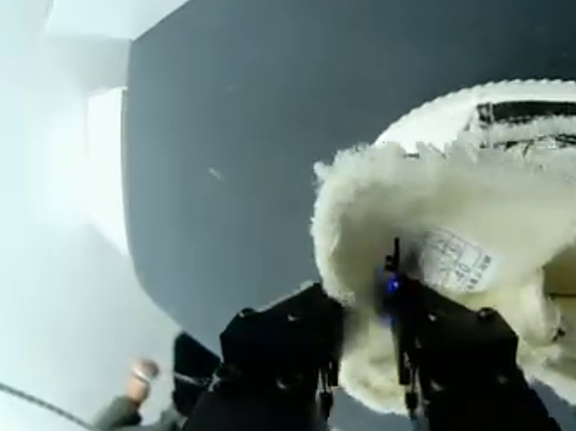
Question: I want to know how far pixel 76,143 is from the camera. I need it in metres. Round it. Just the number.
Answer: 1.17

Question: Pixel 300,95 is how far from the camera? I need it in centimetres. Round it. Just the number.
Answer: 23

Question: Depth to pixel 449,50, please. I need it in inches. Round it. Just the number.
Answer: 6

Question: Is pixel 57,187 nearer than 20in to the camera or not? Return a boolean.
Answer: False

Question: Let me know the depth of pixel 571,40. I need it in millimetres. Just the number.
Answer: 112

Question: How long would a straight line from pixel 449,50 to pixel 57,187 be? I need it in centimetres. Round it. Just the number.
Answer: 137

